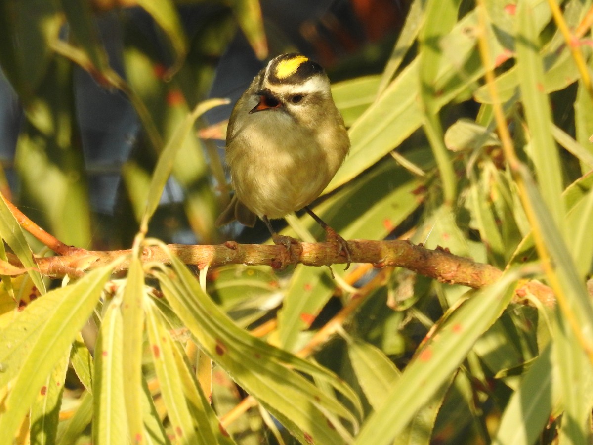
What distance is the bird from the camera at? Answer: 38.5 cm
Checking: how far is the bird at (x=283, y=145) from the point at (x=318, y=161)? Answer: 1.3 cm
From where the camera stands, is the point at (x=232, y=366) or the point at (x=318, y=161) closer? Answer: the point at (x=232, y=366)
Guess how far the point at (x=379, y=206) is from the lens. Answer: 36.5 cm
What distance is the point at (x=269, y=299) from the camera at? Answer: 36.7 cm
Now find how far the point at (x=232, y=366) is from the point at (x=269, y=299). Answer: 10.0 cm
